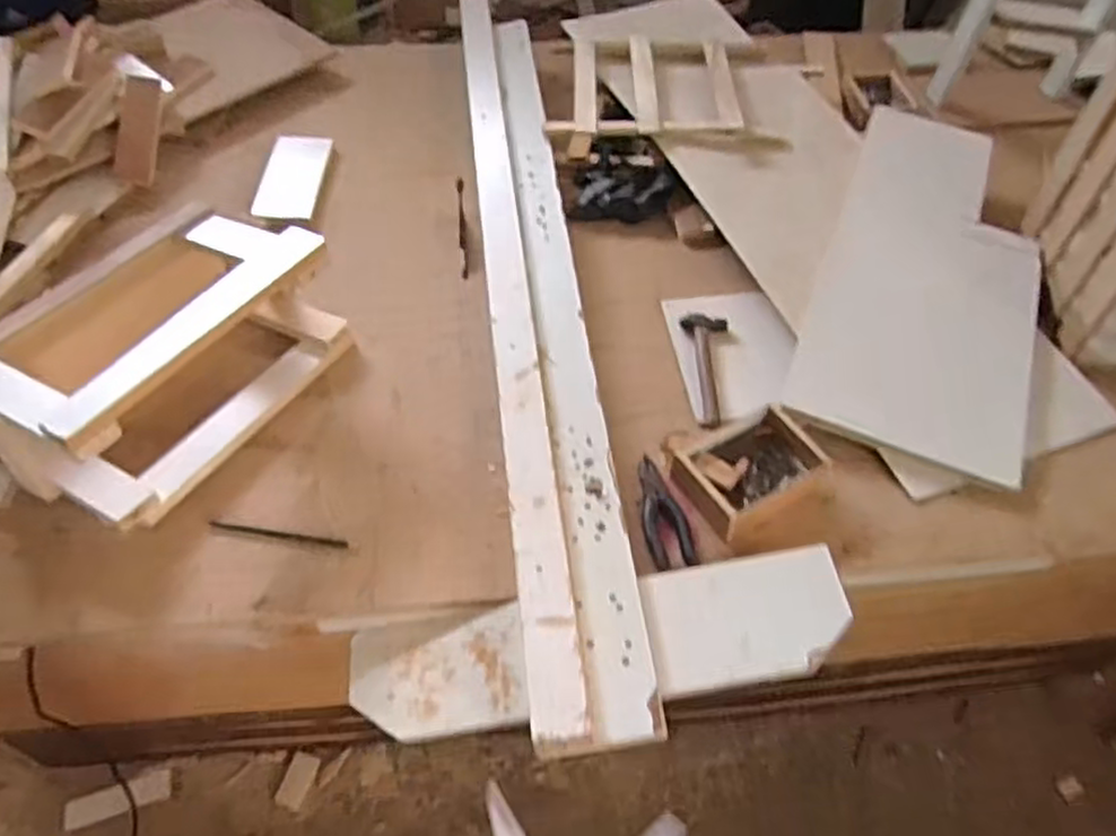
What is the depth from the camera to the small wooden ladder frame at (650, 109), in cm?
130.0
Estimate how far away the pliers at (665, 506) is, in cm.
86.0
